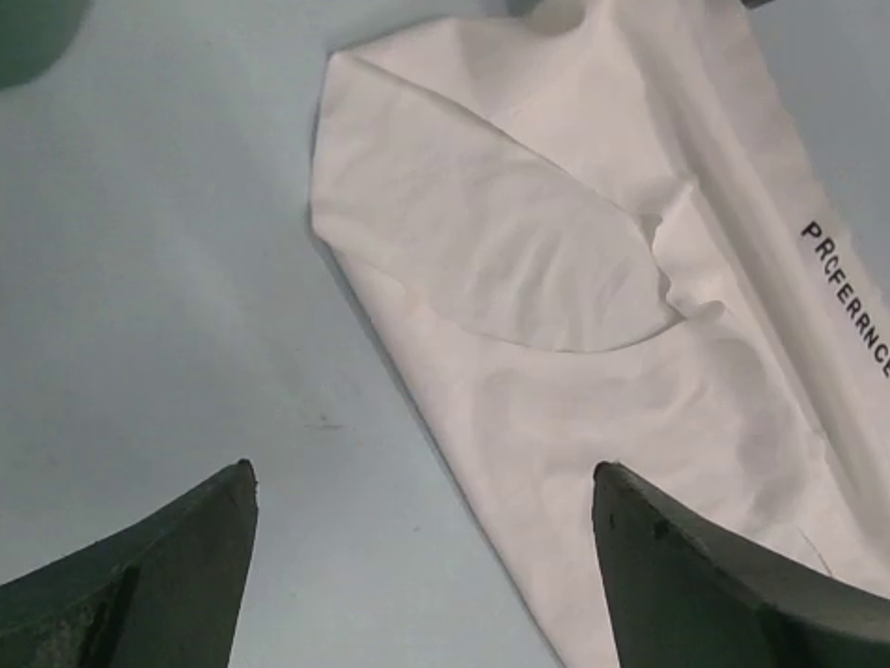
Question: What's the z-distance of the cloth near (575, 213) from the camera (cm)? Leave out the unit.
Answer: 23.5

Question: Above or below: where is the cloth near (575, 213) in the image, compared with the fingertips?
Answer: above

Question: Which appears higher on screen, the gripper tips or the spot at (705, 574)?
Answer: the gripper tips

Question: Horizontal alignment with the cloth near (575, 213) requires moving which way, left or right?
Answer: right

